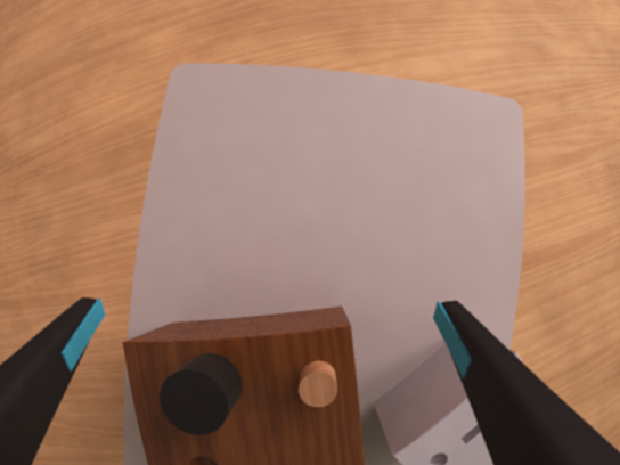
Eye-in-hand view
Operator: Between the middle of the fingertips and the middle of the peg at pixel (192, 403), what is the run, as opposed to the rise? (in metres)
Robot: 0.051
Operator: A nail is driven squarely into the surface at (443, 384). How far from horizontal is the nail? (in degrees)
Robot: 0
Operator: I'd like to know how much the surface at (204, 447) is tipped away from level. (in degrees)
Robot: 0
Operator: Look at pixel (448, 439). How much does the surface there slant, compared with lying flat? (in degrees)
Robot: 0
